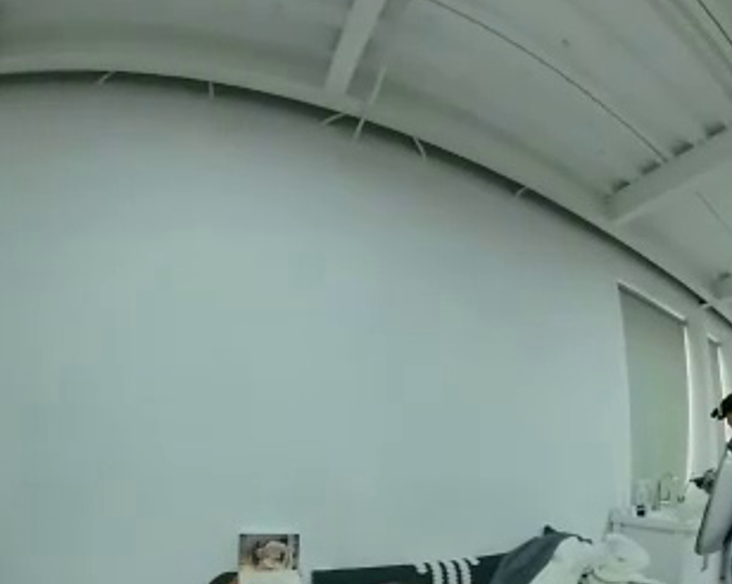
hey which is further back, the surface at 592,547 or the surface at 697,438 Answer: The surface at 697,438.
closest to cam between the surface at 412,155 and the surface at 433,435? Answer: The surface at 433,435.
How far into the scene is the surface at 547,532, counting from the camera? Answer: 4.4 ft.
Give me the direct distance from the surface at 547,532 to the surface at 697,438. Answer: 6.6 ft.
